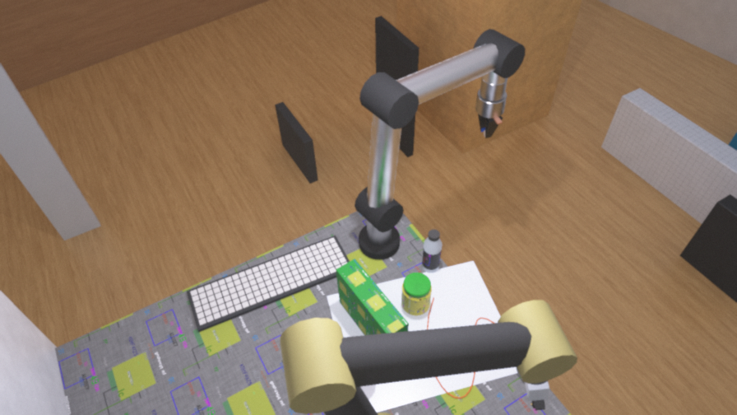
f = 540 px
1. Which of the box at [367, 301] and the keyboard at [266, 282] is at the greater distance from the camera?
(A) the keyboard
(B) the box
(A) the keyboard
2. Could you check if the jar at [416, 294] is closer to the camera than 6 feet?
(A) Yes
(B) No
(A) Yes
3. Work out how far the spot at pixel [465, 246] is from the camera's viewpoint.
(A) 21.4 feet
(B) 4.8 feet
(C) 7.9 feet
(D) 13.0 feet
(C) 7.9 feet
